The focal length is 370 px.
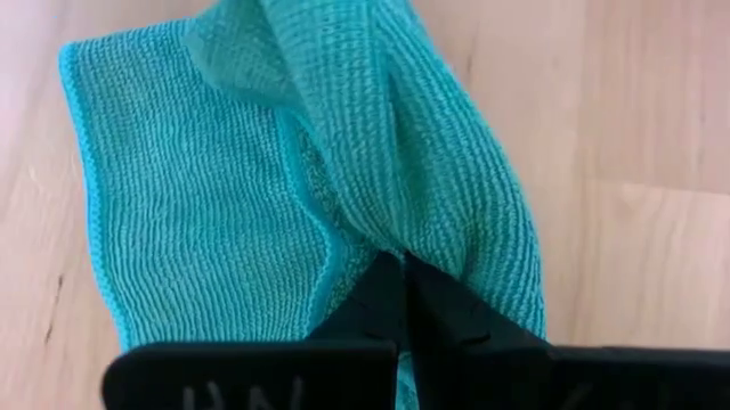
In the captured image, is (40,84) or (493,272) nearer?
(493,272)

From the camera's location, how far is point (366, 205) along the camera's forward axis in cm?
10.5

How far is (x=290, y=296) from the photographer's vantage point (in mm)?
108

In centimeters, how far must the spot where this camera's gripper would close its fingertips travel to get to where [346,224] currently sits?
2.2

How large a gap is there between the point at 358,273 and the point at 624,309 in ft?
0.236

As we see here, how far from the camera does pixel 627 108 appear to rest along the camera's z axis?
102 mm

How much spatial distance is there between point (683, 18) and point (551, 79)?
0.130 feet

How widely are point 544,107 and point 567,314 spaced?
2.26 inches

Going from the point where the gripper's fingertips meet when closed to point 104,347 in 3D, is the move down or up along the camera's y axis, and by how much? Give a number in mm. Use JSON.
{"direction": "down", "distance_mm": 23}

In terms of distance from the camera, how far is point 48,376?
0.356 ft

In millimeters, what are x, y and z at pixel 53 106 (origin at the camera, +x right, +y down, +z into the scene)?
(-102, -33, 118)

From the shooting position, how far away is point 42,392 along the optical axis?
0.108 m

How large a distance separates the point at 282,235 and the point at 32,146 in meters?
0.087

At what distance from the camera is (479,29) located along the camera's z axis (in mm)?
109

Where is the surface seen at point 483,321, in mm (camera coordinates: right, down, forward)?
(20, 20, 64)

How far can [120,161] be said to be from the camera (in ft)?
0.374

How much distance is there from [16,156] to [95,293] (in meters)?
0.052

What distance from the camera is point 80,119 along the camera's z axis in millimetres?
115

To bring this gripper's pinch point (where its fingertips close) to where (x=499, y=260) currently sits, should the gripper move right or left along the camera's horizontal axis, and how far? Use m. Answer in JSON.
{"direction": "right", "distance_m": 0.024}

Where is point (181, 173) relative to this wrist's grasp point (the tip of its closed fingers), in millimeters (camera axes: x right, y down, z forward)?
(-68, -30, 4)

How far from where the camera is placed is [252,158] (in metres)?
0.115

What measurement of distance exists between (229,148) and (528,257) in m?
0.093

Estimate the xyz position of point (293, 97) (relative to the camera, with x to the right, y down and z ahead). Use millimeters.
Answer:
(-22, -33, 110)
